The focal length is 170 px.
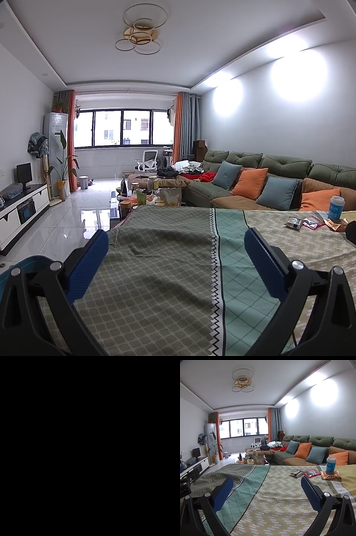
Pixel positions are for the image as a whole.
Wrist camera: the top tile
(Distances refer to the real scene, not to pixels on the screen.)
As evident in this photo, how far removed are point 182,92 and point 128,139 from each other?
2.107 metres

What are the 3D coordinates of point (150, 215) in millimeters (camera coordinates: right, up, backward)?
(-70, -94, -421)

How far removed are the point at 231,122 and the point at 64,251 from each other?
10.031ft

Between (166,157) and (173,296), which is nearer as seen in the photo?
(173,296)

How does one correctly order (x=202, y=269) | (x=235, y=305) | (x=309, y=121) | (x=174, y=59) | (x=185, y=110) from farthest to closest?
(x=185, y=110)
(x=174, y=59)
(x=309, y=121)
(x=202, y=269)
(x=235, y=305)

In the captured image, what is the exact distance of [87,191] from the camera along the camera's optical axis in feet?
10.357

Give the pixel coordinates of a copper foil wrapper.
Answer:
(337, 223)

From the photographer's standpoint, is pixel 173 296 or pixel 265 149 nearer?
pixel 173 296

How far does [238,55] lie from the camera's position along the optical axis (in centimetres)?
187.7

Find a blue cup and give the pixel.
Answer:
(336, 208)

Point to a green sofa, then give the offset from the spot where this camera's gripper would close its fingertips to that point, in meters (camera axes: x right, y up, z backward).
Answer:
(271,172), offset (1.058, 0.108, -1.563)

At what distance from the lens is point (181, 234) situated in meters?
0.305

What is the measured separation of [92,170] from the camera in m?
4.242

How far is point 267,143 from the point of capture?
203.7 centimetres

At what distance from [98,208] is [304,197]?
261.4cm

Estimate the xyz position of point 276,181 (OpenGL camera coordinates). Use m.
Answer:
(0.979, -0.031, -1.473)

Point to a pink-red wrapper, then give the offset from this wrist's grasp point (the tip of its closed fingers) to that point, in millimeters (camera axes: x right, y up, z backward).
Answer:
(312, 221), offset (381, -81, -222)

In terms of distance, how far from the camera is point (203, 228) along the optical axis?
34.6 centimetres

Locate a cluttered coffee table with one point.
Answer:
(150, 196)

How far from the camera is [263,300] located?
152 millimetres

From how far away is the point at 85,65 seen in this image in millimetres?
1959

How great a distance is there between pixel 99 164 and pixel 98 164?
0.080 ft

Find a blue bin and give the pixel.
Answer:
(28, 269)
